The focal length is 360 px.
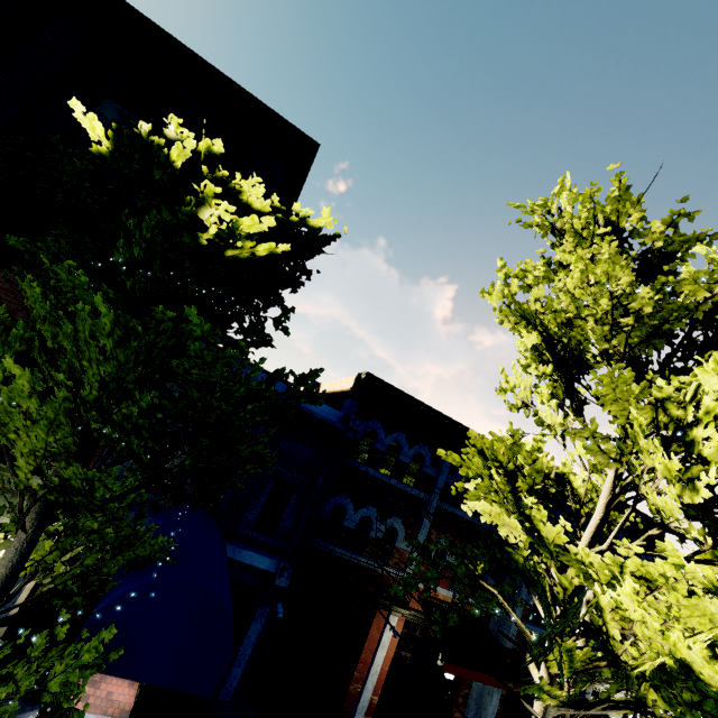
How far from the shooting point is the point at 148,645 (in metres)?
4.74

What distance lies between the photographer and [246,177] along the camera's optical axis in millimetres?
9477

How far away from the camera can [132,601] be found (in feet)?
15.5

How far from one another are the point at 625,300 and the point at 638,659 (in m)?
6.87

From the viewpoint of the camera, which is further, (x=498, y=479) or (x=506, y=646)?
(x=506, y=646)

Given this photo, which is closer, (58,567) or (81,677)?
(81,677)

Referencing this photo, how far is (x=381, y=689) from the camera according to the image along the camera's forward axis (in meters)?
11.0

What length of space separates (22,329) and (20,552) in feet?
9.32

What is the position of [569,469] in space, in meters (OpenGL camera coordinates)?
(5.20, -2.73, -8.87)

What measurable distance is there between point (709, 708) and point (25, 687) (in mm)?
9139

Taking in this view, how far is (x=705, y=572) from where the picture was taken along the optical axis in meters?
5.20

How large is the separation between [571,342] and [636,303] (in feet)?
5.15

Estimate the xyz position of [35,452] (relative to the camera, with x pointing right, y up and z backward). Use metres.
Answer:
(-3.61, -1.04, -4.00)

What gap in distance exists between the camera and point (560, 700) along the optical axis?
708cm

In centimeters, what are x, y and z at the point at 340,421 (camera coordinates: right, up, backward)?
(-50, -169, -975)

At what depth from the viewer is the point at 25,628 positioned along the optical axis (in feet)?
23.7

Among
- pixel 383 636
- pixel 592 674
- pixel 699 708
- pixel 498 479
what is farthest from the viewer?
pixel 383 636

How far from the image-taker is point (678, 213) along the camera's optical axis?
7793 millimetres

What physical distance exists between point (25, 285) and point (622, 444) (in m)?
9.36

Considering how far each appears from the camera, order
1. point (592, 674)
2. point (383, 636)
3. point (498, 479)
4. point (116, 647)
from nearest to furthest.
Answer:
1. point (116, 647)
2. point (592, 674)
3. point (498, 479)
4. point (383, 636)

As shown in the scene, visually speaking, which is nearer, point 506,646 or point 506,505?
point 506,505

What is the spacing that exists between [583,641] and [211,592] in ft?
28.6

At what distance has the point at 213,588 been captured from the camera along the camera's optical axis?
17.0 feet
